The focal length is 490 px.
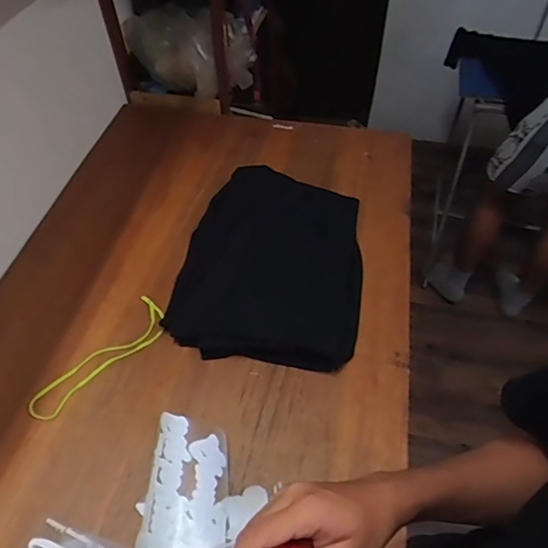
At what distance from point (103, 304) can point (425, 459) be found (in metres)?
1.158

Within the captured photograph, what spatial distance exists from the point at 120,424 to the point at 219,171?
0.726 meters

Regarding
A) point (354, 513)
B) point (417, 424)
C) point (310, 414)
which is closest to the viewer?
point (354, 513)

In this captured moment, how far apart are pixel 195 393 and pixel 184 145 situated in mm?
815

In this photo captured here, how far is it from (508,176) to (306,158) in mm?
685

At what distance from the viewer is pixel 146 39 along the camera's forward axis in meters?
1.460

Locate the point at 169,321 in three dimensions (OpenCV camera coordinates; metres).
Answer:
(-0.212, 0.096, 0.990)

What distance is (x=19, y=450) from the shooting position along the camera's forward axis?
846 mm

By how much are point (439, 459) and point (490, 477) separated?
1329mm

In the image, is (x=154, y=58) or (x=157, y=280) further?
(x=154, y=58)

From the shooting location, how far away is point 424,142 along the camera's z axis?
2722 millimetres

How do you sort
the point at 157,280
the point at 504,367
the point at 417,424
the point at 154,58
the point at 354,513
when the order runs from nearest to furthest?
the point at 354,513 → the point at 157,280 → the point at 154,58 → the point at 417,424 → the point at 504,367

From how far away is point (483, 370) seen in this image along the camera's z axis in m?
1.856

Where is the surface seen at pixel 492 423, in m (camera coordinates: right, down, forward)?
(0.750, 0.513, 1.672)

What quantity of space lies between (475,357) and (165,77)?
1.502 meters

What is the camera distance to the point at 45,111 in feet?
5.169

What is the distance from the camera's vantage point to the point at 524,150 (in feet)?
5.047

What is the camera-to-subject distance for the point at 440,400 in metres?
1.756

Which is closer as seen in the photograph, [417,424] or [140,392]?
[140,392]

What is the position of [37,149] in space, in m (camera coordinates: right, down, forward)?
(-0.809, -0.427, 1.664)

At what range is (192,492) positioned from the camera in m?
0.803

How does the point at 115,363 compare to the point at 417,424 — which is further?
the point at 417,424

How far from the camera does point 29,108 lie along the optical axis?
156.7cm
